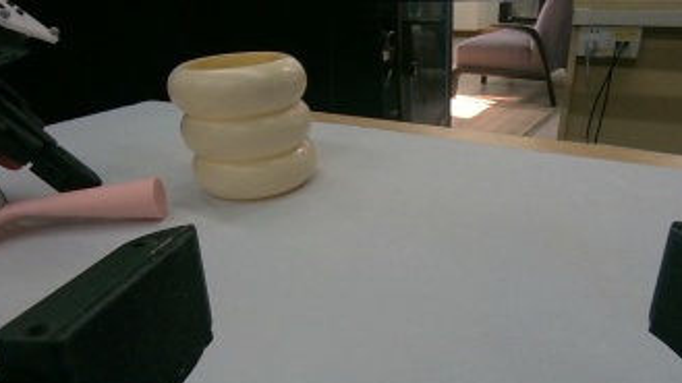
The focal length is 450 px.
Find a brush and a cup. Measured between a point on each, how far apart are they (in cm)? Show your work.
Brush: at (125, 201), depth ≈ 32.3 cm
Cup: at (235, 90), depth ≈ 31.2 cm
Offset in the image plane ≈ 11.3 cm
Depth offset = 32.3 - 31.2 = 1.1 cm
Total distance = sqrt(offset in the image plane^2 + depth offset^2) = sqrt(11.3^2 + 1.1^2) = 11.4 cm
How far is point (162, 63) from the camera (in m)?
1.011
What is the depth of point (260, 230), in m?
0.318
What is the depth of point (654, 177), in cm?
36.0
